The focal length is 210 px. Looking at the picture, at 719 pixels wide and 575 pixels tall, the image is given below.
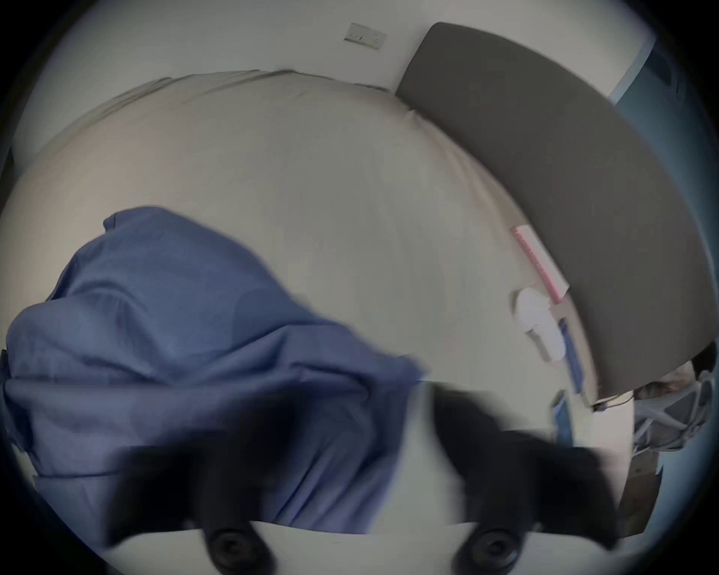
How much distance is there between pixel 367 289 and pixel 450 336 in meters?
0.07

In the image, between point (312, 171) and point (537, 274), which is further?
point (537, 274)

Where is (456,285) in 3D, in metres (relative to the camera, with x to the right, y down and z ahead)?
(0.086, -0.002, 0.178)

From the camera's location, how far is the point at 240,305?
0.12 meters

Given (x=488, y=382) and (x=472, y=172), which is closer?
(x=488, y=382)

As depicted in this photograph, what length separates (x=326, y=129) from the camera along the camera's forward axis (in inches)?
9.23

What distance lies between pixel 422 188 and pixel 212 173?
225mm

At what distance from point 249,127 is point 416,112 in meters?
0.42

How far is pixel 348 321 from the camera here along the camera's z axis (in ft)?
0.44

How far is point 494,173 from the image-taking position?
37.1cm

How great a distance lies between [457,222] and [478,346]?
139 mm

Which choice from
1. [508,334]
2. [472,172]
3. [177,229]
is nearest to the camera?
[177,229]

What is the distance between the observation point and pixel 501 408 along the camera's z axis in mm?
137

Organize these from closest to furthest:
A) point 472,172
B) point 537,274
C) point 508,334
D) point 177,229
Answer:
point 177,229 → point 508,334 → point 537,274 → point 472,172

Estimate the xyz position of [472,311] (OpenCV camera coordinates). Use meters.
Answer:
(0.100, 0.021, 0.171)

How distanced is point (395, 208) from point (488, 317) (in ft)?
0.45

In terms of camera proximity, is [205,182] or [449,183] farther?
[449,183]

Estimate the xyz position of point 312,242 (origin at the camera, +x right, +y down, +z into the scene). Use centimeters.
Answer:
(-3.4, -3.3, 15.1)

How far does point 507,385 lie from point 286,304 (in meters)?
0.20

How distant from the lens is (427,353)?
141 mm

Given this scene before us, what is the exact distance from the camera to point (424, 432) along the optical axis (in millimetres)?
117

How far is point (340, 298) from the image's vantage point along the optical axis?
0.14 m

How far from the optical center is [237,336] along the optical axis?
105mm
